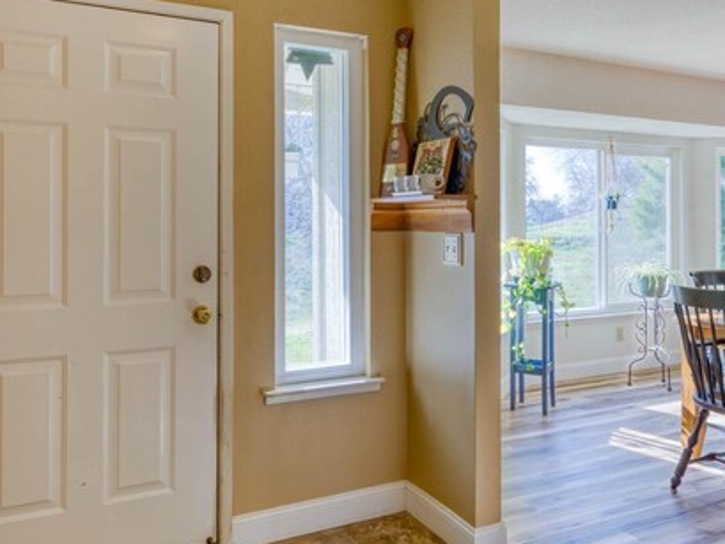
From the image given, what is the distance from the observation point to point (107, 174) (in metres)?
2.46

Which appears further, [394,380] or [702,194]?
[702,194]

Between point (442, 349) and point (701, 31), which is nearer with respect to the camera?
point (442, 349)

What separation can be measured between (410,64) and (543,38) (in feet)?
4.82

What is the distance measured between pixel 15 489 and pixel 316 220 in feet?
4.48

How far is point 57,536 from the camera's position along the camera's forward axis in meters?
2.46

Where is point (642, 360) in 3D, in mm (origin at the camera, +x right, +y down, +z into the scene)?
(2302, 731, 5496)

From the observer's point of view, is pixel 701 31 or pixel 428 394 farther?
pixel 701 31

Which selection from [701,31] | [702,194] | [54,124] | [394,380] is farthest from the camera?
[702,194]

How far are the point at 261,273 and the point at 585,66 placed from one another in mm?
2824

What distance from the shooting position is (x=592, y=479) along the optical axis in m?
3.20

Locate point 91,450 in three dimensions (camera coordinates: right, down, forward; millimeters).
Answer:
(-906, 602, 2480)

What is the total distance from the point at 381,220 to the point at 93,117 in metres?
1.12

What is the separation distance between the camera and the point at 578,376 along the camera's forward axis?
5.26 meters

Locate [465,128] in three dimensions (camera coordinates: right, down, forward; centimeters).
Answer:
(37, -52, 247)

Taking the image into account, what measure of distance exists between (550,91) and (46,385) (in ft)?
10.7

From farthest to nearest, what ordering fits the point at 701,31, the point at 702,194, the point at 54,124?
the point at 702,194 > the point at 701,31 > the point at 54,124

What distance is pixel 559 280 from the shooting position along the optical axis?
522 centimetres

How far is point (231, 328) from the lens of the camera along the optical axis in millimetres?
2639

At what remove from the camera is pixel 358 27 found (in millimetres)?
2791

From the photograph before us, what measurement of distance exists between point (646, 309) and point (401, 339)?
335 cm

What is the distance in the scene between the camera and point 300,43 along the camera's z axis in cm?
275

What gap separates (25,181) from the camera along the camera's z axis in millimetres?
2374
